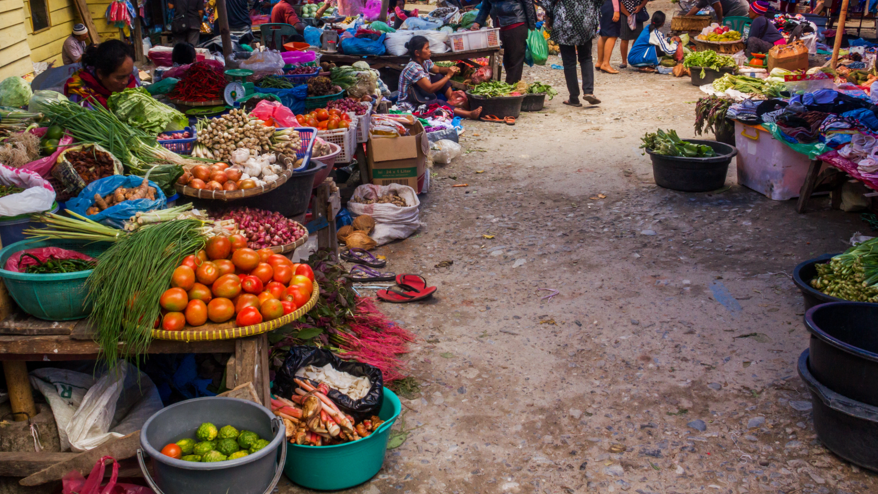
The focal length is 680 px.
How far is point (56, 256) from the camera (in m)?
2.779
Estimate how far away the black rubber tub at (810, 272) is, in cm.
382.0
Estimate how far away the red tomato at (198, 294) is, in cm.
278.1
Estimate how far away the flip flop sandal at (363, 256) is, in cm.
537.1
